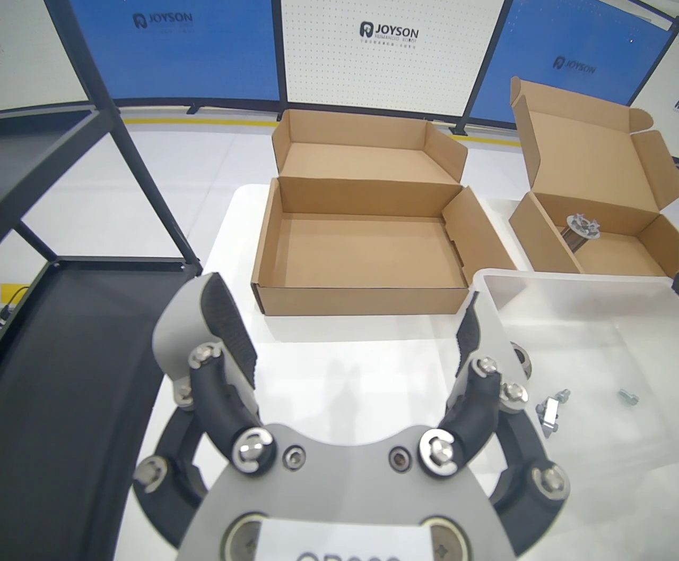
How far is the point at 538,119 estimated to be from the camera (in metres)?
0.47

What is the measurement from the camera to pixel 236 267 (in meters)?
0.37

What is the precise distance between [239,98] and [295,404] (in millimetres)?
2034

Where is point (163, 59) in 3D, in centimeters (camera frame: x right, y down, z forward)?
(-106.1, -135.9, 143.5)

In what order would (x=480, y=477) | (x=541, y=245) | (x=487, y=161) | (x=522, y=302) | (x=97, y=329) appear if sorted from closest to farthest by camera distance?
(x=480, y=477) → (x=522, y=302) → (x=541, y=245) → (x=97, y=329) → (x=487, y=161)

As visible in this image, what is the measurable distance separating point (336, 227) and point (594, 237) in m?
0.43

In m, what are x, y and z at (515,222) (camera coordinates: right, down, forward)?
(0.328, -0.108, 0.453)

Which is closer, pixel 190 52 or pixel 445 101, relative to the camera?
pixel 190 52

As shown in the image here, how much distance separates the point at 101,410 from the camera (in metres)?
0.39

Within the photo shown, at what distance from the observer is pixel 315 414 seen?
0.26 meters

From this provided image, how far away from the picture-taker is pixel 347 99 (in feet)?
5.62

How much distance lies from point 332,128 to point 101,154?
1776mm

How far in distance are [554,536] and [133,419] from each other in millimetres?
571

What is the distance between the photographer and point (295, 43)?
4.774 feet

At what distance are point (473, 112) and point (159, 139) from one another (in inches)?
85.82

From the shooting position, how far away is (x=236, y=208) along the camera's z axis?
441 mm

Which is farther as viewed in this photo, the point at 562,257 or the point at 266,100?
the point at 266,100

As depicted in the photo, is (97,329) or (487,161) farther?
(487,161)

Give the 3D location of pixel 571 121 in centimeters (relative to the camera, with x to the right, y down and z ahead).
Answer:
(48.6, -33.2, 47.9)

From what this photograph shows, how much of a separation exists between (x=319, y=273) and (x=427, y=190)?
0.762 feet

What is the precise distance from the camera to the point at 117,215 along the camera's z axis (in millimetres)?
1158

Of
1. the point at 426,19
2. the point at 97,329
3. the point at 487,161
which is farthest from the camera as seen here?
the point at 487,161

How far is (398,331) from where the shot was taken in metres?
0.33
